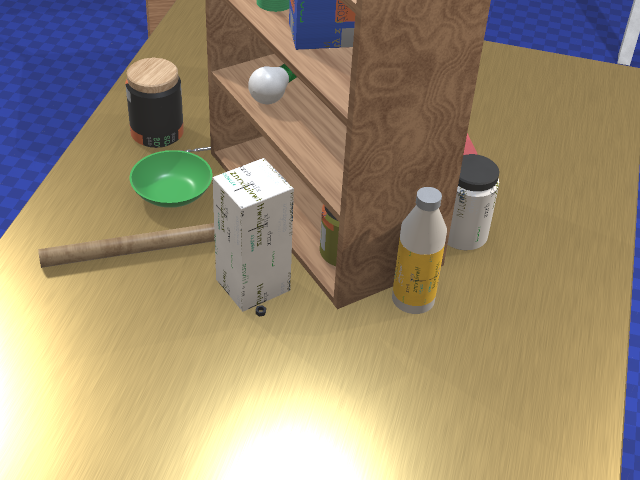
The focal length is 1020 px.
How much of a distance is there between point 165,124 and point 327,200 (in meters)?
0.385

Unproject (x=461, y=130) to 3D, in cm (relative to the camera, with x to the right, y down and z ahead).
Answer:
(17.0, -13.2, 123.4)

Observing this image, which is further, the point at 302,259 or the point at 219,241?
the point at 302,259

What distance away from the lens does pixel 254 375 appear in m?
1.243

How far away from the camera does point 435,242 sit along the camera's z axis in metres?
1.246

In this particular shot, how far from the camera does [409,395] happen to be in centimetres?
123.1

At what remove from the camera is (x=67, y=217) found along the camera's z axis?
1.435m

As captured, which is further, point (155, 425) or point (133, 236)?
point (133, 236)

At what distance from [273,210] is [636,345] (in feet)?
5.202

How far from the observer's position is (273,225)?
1.248 metres

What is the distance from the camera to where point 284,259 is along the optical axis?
1302mm

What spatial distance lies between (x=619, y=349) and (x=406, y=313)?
10.75 inches

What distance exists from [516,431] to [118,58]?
2481 mm

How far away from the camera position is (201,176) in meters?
1.487

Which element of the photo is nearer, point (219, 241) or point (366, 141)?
point (366, 141)

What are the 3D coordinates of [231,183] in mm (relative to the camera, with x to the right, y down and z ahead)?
(-106, -68, 1229)

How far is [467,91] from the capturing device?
3.920ft
